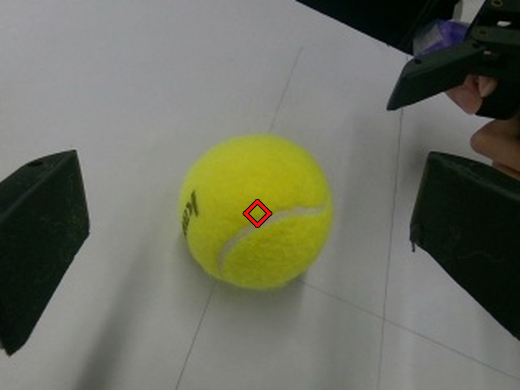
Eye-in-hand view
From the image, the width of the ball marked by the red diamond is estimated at 6.1 cm.
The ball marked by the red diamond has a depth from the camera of 12.9 cm.
